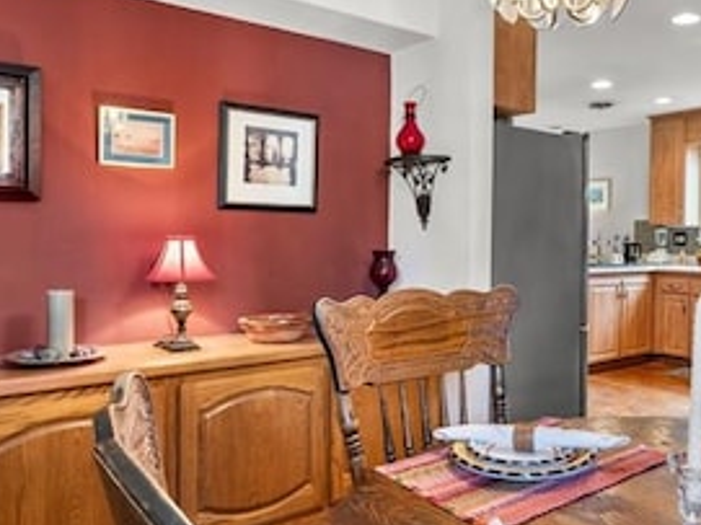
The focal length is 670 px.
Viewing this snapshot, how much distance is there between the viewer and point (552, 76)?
5.07 m

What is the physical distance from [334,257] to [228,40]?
108 centimetres

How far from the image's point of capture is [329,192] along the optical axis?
3.32 meters

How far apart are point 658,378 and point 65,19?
4672 mm

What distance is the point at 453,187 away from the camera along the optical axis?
3.11m

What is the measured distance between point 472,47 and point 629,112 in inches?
167

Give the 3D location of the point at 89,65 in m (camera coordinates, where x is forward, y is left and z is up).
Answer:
(2.74, 0.94, 0.75)

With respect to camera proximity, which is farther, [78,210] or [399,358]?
[78,210]

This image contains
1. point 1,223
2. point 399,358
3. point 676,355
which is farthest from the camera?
point 676,355

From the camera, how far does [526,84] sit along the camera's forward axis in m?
3.31

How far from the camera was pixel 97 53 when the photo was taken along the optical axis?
2.75 meters

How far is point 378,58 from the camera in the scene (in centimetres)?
341

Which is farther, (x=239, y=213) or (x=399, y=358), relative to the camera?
(x=239, y=213)

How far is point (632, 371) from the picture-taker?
5.52 metres

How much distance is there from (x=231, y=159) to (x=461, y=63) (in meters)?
1.11

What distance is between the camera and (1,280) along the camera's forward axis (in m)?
2.63

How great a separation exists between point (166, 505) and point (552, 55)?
4569 mm

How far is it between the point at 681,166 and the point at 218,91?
207 inches

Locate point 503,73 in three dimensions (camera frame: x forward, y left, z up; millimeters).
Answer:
(3234, -777, 946)

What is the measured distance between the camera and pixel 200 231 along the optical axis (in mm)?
3001

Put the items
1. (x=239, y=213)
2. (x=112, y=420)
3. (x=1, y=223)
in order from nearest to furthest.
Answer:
1. (x=112, y=420)
2. (x=1, y=223)
3. (x=239, y=213)

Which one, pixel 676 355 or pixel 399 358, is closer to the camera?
pixel 399 358

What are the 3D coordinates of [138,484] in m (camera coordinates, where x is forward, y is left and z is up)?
(0.50, 0.14, -0.15)
